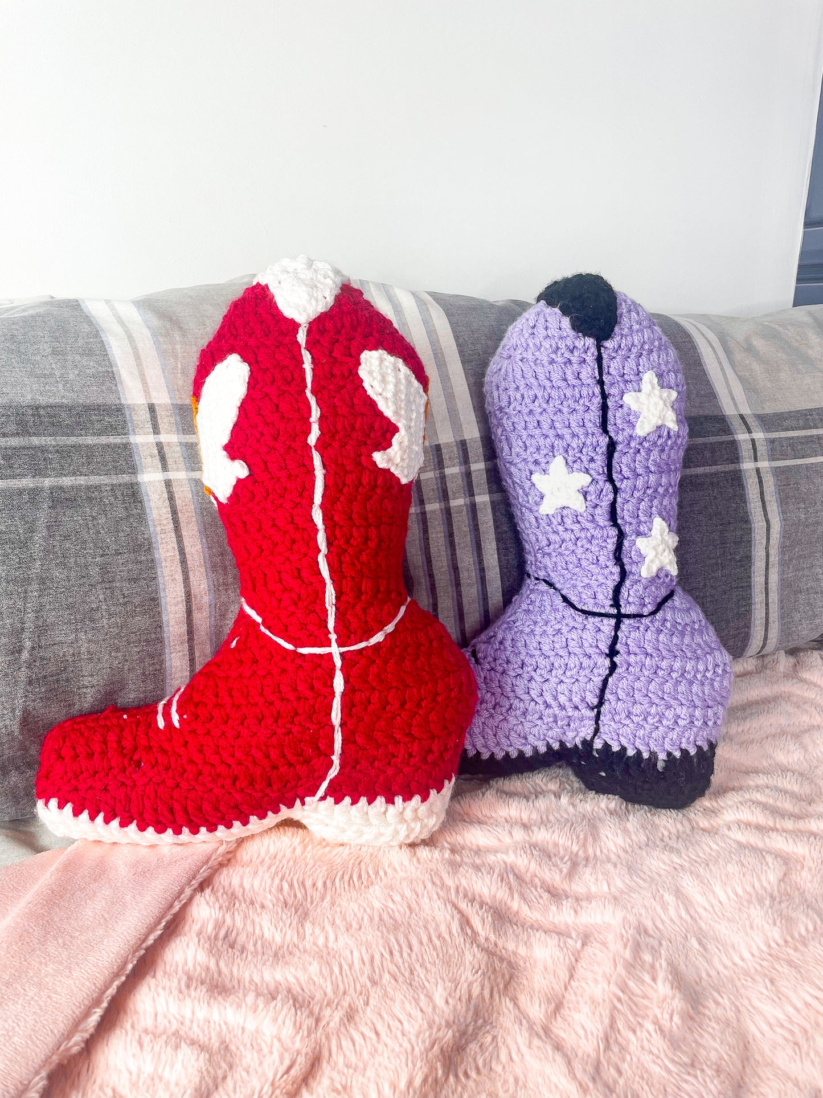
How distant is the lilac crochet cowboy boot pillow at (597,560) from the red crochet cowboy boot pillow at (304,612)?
22.6 cm.
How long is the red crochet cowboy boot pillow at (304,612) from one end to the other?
36.3 cm.
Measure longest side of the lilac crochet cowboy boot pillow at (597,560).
38.7 cm.
